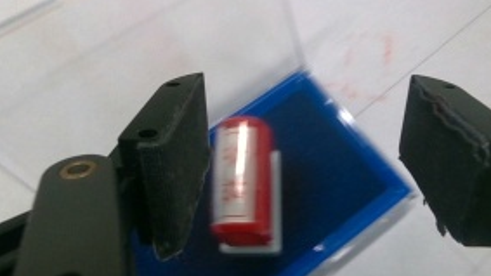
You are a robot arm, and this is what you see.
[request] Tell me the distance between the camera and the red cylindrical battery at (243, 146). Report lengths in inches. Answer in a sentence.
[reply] The red cylindrical battery at (243, 146) has a depth from the camera of 5.8 inches.
